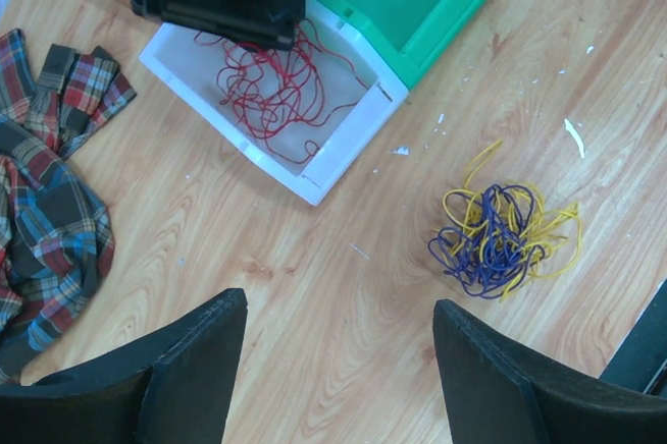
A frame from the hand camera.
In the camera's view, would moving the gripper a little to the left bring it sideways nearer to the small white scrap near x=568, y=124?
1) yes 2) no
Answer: 2
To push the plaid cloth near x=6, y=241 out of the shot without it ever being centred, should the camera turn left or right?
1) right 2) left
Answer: 1
